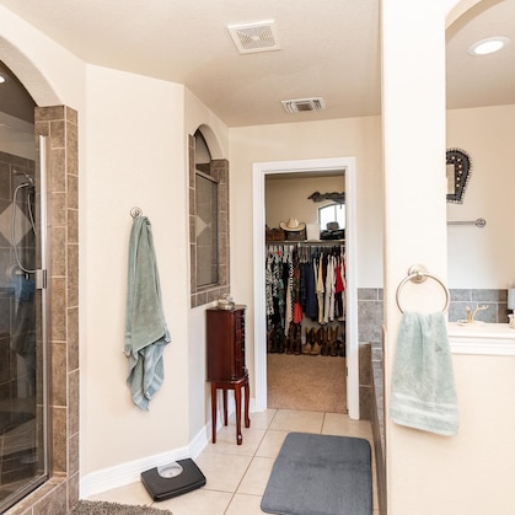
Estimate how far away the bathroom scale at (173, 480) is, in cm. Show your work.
Opposite edges: (144, 489), (201, 469)
Actual size ~ 35.2 cm
Apparent size = sqrt((201 - 144)**2 + (489 - 469)**2) = 60 px
Focal length ~ 390 px
Depth = focal length * actual size / apparent size = 390 * 35.2 / 60 = 228.8 cm
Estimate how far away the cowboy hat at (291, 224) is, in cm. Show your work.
Opposite edges: (279, 226), (305, 223)
Actual size ~ 35.3 cm
Apparent size = sqrt((305 - 279)**2 + (226 - 223)**2) = 26 px
Depth = focal length * actual size / apparent size = 390 * 35.3 / 26 = 529.5 cm
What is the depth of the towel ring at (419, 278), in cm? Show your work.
Opposite edges: (395, 292), (449, 292)
Actual size ~ 19.3 cm
Apparent size = 449 - 395 = 54 px
Depth = focal length * actual size / apparent size = 390 * 19.3 / 54 = 139.4 cm
